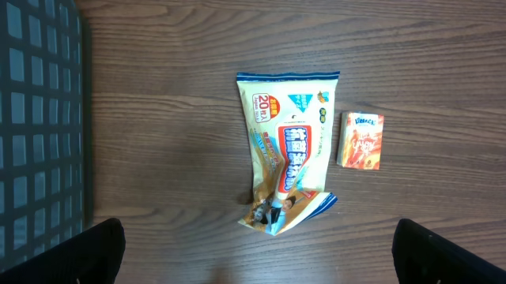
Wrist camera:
To reach the snack pouch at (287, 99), what x, y, z offset in cm should be added to the fingertip position? Axes are the camera's: x right, y forward, z up.
4.4, 23.2, 8.9
If the gripper had to move its fingertip point to the orange packet, what x, y, z displacement in cm along the camera axes (x right, y forward, z up) would that be?
14.1, 24.4, 2.0
